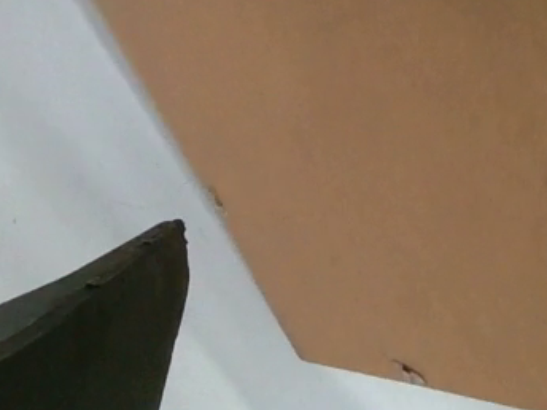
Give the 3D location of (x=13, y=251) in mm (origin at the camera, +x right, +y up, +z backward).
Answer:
(-195, -34, -566)

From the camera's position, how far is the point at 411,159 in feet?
0.870

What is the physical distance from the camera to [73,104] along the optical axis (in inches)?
19.75

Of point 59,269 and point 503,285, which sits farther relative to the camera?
point 59,269

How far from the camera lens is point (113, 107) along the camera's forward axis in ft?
1.599

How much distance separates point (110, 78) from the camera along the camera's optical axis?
0.482 metres

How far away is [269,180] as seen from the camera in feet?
1.212

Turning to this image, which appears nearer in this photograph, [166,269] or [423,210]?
[166,269]

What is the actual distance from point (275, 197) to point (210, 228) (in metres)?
0.114

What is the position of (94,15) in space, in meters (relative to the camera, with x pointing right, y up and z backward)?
(-0.118, 0.128, -0.475)

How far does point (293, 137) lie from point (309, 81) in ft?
0.139

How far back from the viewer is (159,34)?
0.380m

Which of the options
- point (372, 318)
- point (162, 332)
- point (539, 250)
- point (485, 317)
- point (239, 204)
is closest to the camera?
point (162, 332)

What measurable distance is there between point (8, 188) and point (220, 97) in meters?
0.254

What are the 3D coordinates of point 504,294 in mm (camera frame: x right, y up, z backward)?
(92, -36, -266)

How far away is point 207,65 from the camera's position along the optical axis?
0.355 metres

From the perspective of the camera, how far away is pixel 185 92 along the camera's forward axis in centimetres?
39.4

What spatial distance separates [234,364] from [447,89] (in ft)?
1.058

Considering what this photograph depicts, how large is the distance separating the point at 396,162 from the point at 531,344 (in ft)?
0.302

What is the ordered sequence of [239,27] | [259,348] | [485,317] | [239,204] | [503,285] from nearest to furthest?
[503,285]
[485,317]
[239,27]
[239,204]
[259,348]

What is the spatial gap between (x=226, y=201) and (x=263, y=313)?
0.093m

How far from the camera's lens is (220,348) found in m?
0.502
